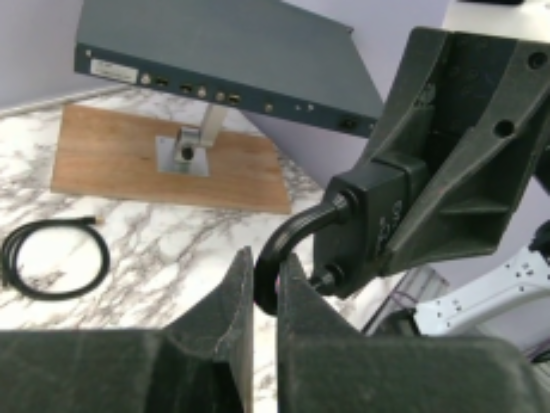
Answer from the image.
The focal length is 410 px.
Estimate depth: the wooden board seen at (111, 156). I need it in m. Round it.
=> 0.76
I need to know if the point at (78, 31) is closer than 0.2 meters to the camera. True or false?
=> False.
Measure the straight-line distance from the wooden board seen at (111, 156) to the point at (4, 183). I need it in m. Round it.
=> 0.17
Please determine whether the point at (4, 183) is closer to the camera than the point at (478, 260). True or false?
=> True.
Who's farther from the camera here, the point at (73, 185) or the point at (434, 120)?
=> point at (73, 185)
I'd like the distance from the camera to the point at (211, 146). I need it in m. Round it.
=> 0.80
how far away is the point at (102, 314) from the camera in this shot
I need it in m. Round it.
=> 0.58
